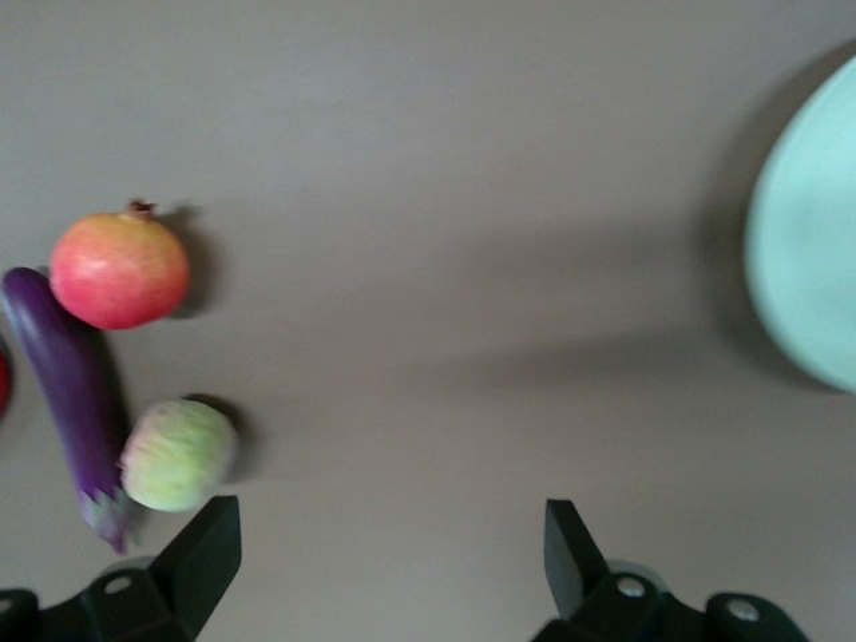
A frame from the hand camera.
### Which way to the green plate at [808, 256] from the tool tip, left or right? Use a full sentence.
Aligning the TCP with the green plate at [808, 256] requires a shift to the right.

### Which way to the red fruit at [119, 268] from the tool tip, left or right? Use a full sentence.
Aligning the TCP with the red fruit at [119, 268] requires a shift to the left.

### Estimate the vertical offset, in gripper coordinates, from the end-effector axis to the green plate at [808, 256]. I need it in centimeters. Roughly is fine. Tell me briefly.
Go 8 centimeters up.

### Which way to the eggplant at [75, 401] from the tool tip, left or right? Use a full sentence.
Aligning the TCP with the eggplant at [75, 401] requires a shift to the left.

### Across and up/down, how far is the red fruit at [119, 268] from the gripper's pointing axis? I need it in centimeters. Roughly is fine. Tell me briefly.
Move 18 centimeters left and 8 centimeters up.

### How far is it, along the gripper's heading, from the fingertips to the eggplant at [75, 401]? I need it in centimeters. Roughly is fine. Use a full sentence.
Looking down the gripper's axis, the fingertips are behind the eggplant at [75, 401] by 21 centimeters.

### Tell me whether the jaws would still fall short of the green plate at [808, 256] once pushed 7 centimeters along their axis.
Yes.

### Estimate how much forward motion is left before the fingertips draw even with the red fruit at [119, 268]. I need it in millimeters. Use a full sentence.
The approach depth from the fingertips to the red fruit at [119, 268] is about 156 millimeters.

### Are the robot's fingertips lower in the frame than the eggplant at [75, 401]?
Yes.

